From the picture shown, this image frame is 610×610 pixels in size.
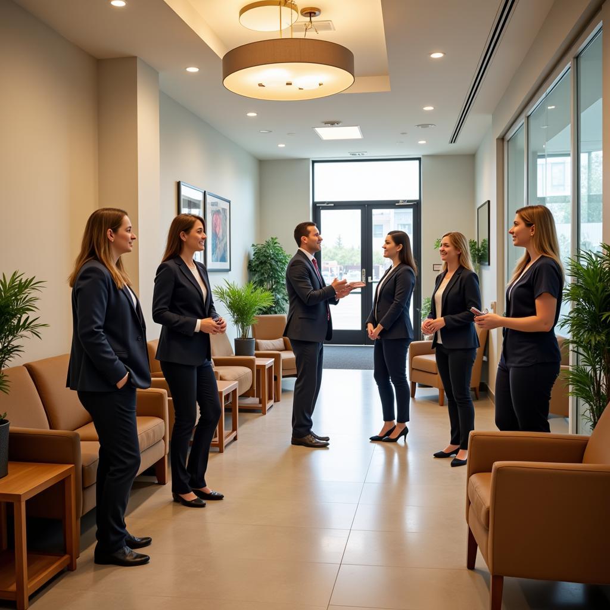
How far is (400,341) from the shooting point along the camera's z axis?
489cm

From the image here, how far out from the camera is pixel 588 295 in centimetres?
274

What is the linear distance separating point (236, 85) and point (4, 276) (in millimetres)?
2064

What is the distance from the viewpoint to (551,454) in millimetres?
2770

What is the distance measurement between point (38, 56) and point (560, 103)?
367 cm

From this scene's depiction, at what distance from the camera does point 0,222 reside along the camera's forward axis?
398cm

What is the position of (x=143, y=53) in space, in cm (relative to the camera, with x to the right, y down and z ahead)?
(-132, -205, 514)

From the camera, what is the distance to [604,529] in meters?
2.26

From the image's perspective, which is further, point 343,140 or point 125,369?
point 343,140

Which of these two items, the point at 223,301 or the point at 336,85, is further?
the point at 223,301

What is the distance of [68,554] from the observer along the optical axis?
9.45ft

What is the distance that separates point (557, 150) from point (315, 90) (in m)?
1.76

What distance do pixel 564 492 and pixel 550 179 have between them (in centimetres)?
298

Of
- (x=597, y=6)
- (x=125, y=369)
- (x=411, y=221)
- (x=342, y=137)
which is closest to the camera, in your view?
(x=125, y=369)

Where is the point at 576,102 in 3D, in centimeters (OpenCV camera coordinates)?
(173, -129, 400)

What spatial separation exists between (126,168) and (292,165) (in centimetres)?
598

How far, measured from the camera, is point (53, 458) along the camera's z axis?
297 cm

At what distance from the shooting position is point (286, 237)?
1079cm

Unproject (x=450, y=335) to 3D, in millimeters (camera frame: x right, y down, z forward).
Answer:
(1017, 214, 4391)

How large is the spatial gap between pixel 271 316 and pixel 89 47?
12.7 feet

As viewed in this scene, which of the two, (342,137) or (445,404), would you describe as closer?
(445,404)

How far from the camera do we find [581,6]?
3.55 meters

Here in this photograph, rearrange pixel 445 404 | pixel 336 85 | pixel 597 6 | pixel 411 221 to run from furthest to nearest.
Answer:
pixel 411 221
pixel 445 404
pixel 336 85
pixel 597 6
